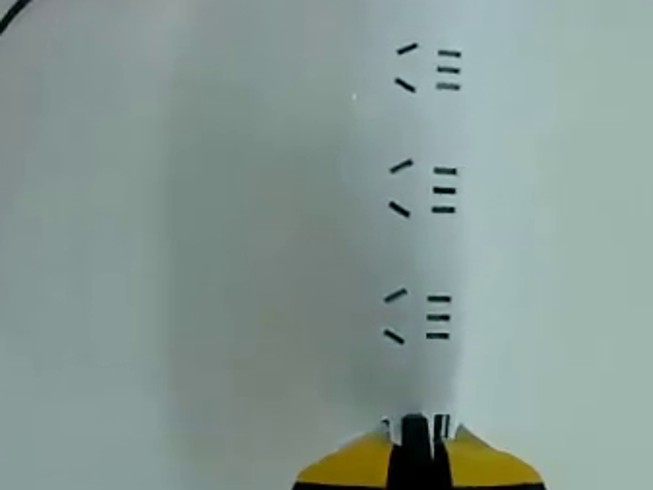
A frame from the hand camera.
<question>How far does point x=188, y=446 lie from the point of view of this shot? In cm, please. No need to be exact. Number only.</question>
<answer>15</answer>
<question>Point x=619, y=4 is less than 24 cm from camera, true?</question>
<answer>Yes.</answer>
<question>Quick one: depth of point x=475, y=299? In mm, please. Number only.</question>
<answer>131</answer>
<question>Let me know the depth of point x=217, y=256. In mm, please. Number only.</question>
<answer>143</answer>
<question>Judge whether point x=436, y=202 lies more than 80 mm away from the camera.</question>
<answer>Yes.</answer>
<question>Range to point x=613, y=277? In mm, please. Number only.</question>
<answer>123</answer>
